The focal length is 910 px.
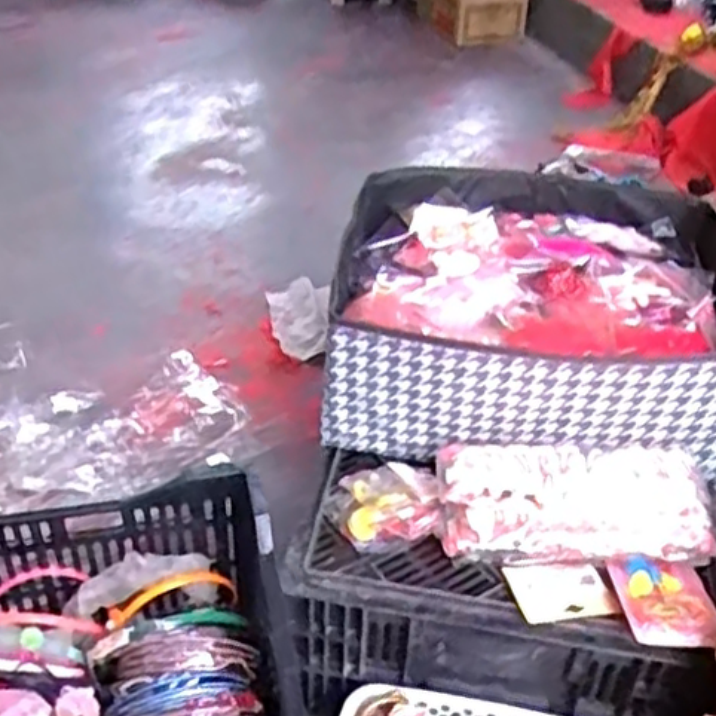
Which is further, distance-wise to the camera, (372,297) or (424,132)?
(424,132)

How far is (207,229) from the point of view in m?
1.78

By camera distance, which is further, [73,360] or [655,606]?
[73,360]

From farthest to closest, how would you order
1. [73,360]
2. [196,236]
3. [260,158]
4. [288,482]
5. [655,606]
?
[260,158], [196,236], [73,360], [288,482], [655,606]

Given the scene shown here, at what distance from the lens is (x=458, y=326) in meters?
0.83

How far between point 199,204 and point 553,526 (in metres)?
1.26

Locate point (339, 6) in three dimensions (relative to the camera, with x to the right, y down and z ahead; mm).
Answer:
(-57, -1076, 2784)

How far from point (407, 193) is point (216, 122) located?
3.842ft

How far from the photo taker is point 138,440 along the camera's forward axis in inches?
46.06

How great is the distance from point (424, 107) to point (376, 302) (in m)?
1.50

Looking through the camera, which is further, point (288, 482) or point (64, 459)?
point (288, 482)

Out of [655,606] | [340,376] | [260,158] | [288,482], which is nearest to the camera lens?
[655,606]

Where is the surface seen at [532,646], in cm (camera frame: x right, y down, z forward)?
(15.4, 25.5, 80.5)

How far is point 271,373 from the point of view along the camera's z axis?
1336mm

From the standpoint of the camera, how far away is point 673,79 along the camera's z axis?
6.578ft

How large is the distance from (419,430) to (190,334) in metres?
0.69

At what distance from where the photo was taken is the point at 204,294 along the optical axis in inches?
62.58

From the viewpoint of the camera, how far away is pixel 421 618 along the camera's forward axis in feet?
2.61

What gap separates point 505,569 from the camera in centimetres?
80.5

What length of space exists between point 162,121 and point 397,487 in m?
1.52

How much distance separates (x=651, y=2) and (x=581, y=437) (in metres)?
1.82

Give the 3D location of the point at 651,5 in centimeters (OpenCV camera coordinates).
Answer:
(74.7, -89.8, 232.4)

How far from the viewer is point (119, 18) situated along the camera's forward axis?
232.9cm
